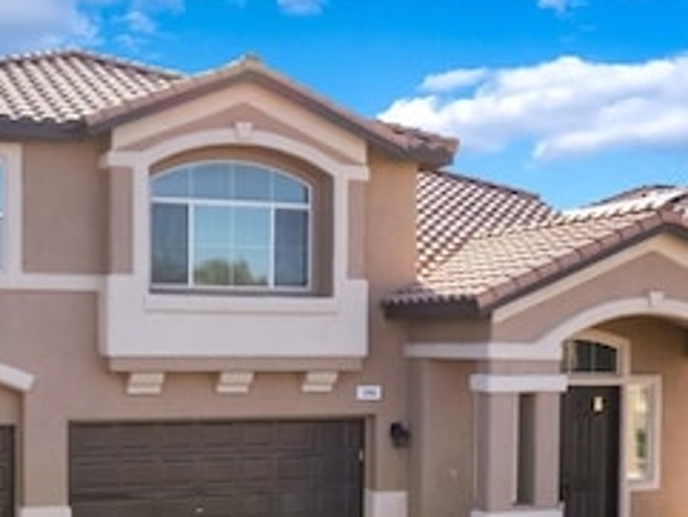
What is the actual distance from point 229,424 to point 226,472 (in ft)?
2.25

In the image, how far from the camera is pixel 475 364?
52.0 feet

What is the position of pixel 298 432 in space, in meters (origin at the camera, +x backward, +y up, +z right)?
(-16.48, -2.49, -0.66)

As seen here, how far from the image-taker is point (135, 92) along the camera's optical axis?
54.1ft

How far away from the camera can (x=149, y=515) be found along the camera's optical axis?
15.6 metres

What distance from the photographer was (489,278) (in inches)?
616

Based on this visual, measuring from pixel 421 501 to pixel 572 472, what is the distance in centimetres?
288

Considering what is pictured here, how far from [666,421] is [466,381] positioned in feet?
12.8

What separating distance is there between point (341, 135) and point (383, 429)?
4.20 metres

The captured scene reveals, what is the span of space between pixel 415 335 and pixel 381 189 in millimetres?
2136

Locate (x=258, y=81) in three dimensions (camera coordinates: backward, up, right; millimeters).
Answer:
(-15700, 2330, -1157)

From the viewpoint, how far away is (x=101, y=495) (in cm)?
1529

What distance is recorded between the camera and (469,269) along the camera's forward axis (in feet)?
54.7

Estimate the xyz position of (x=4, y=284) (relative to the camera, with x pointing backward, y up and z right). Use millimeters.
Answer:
(-14676, -326, -4357)

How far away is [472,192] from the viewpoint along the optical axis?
2117cm

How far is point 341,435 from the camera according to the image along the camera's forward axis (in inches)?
658

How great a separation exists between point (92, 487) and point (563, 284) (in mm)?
6796

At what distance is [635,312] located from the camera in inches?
634
